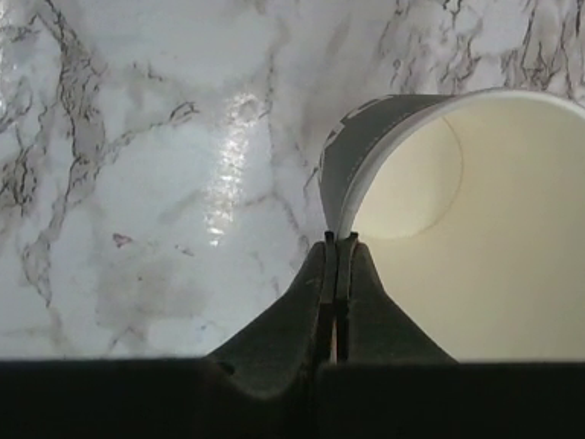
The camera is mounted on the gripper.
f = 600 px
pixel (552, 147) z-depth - 16.8 cm
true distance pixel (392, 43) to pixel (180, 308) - 17.0 cm
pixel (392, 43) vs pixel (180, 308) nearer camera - pixel (392, 43)
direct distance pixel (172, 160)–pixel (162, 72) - 4.1 cm
